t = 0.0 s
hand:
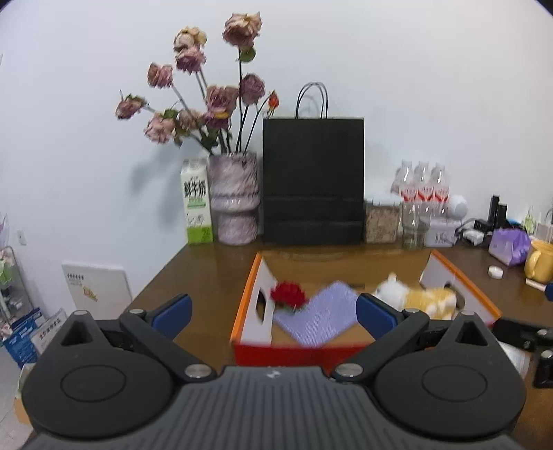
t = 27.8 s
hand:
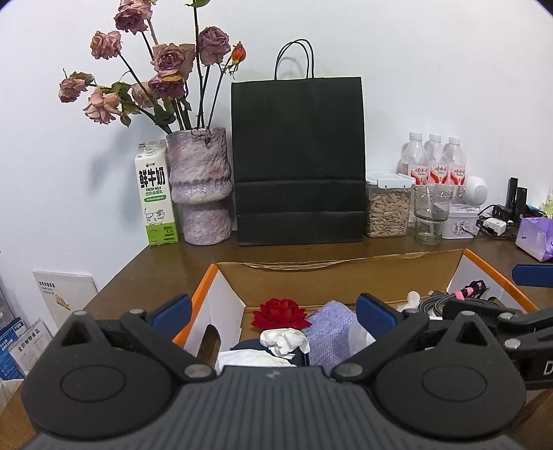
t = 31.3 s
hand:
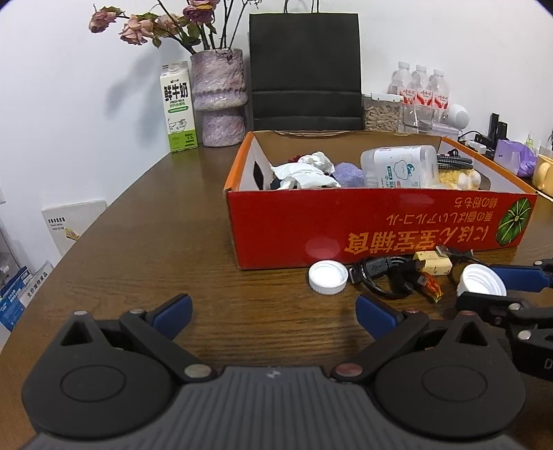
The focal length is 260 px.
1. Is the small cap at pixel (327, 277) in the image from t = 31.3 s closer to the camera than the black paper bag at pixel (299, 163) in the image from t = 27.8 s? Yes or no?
yes
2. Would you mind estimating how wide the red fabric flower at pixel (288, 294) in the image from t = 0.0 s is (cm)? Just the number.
5.8
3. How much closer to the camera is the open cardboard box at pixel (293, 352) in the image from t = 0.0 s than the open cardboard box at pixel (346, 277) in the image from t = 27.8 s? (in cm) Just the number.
6.7
